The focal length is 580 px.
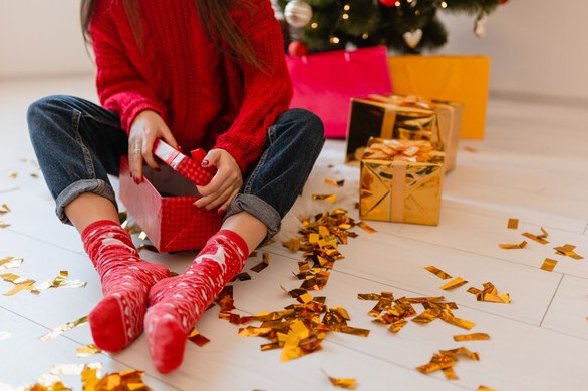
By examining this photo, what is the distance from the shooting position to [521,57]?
2.21 m

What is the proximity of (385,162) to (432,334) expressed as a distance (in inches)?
15.9

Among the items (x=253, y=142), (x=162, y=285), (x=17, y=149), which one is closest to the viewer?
(x=162, y=285)

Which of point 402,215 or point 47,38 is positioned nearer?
point 402,215

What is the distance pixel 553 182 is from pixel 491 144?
326 mm

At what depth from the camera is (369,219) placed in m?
1.16

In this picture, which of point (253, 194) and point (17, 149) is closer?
point (253, 194)

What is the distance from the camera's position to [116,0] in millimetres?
1066

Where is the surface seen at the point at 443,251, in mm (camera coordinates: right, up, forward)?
(264, -99, 1029)

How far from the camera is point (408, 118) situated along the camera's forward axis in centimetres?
136

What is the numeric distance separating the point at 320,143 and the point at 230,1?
31cm

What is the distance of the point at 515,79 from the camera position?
7.36ft

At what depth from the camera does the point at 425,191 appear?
1.10 m

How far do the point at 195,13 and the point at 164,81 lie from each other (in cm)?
15

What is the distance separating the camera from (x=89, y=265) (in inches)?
37.9

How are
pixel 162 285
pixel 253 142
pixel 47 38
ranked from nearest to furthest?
pixel 162 285 → pixel 253 142 → pixel 47 38

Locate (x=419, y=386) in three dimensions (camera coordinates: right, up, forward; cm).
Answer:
(15, -23, 69)

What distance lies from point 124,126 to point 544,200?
0.89 meters

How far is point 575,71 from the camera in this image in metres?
2.14

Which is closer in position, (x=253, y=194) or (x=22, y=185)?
(x=253, y=194)

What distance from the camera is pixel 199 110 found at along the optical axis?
1.14m

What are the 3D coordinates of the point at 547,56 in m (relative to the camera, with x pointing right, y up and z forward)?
(0.95, 0.52, 2.17)

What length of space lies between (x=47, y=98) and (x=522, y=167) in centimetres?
112
